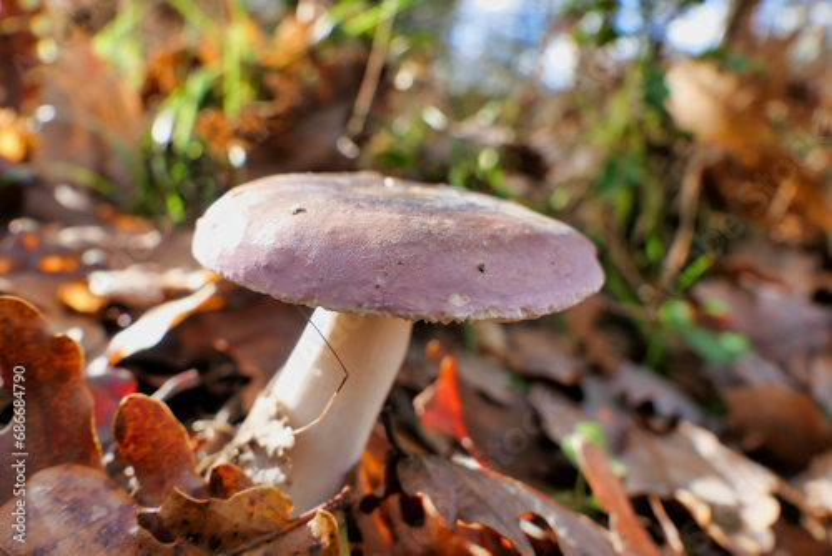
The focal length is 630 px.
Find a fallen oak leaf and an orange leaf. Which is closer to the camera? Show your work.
Fallen oak leaf: at (157, 323), depth ≈ 17.7 cm
Orange leaf: at (155, 448), depth ≈ 13.2 cm
Depths: 13.2 < 17.7
Closer: orange leaf
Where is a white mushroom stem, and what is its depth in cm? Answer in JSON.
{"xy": [316, 390], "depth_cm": 14.9}
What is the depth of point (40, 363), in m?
0.135
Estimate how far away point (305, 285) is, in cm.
11.2
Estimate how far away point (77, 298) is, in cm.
20.0
